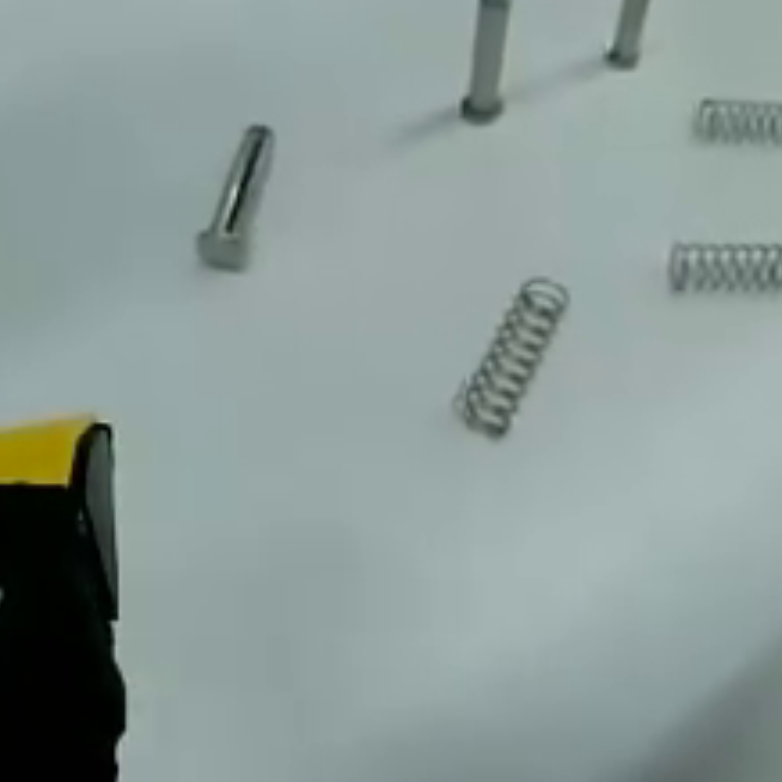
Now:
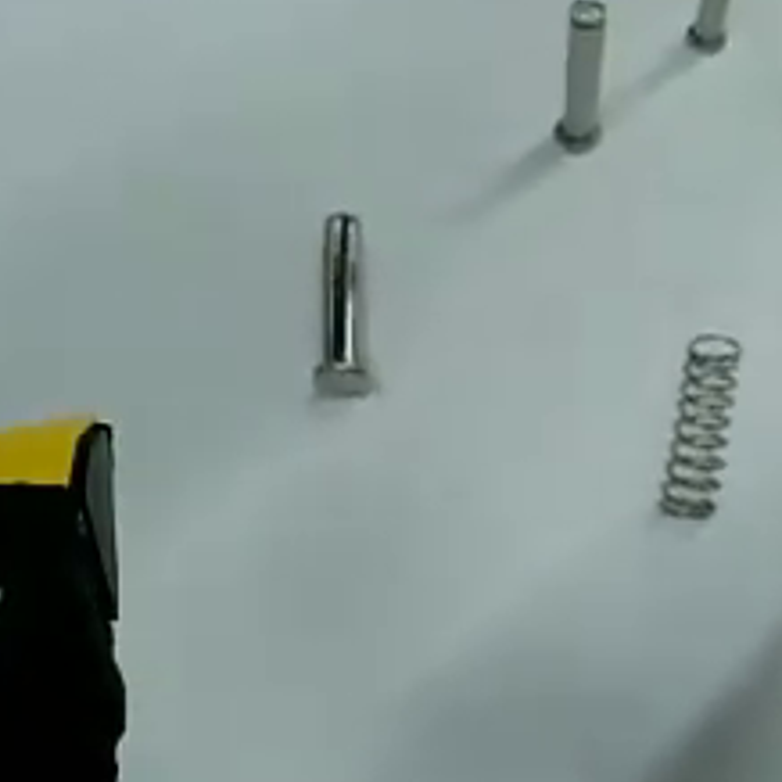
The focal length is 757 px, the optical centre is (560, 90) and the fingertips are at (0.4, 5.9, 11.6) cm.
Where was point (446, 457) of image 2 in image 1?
[289, 329]
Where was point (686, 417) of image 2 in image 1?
[501, 345]
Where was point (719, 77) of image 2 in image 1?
[623, 89]
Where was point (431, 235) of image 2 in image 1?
[330, 161]
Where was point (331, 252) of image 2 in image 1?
[243, 154]
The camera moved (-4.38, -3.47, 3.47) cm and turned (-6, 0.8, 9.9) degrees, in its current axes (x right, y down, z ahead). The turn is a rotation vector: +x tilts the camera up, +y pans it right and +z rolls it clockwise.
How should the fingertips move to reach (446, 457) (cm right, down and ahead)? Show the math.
Match in image 1: (289, 329)
Lens distortion: large, but it mostly cancels out here
Corrected for the turn = (289, 329) rotated by (6, -0.8, -9.9) degrees = (323, 288)
Disparity in y = 288 - 457 = -169 px
Pixels from centre = 288 - 90 = 198 px
Depth = (focal length * move down - pixels from centre * move ahead) / disparity = (757 * (-3.47) - 198 * 3.47) / (-169) = (-2626.79 - 687.06) / (-169) = -3313.85 / (-169) = 19.6 cm
Right of the camera ~ -3.2 cm
Down from the camera ~ 10.4 cm
From the fingertips = (right, down, depth) - fingertips = (-3.2, 10.4, 19.6) - (0.4, 5.9, 11.6) = (-3.6, 4.5, 8.0) cm
Is that point where the fingertips would close? no
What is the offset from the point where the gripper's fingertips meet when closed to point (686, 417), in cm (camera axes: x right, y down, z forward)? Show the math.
Match in image 1: (501, 345)
Lens distortion: too large to triangulate
Depth ~ 19.8 cm
Right of the camera ~ 3.6 cm
Down from the camera ~ 9.3 cm
From the fingertips = (right, down, depth) - fingertips = (3.6, 9.3, 19.8) - (0.4, 5.9, 11.6) = (3.2, 3.4, 8.2) cm
Is that point where the fingertips would close? no
